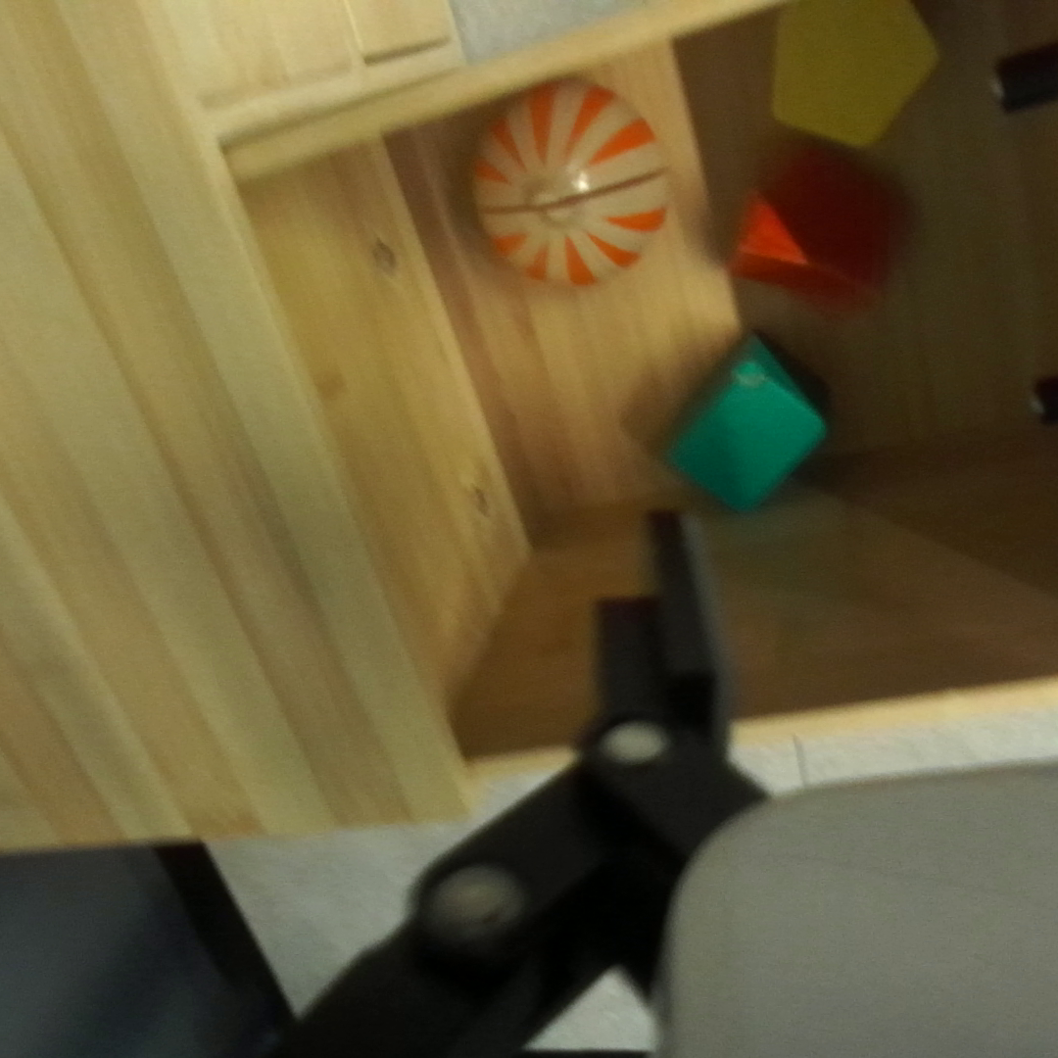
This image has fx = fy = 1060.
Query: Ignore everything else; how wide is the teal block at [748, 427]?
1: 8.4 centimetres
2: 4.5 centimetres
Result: 2
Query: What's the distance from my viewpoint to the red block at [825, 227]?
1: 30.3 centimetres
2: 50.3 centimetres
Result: 1
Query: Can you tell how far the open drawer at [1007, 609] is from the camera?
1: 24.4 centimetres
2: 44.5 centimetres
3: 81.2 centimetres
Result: 1
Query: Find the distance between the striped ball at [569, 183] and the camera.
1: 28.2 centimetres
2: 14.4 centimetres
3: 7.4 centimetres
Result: 1
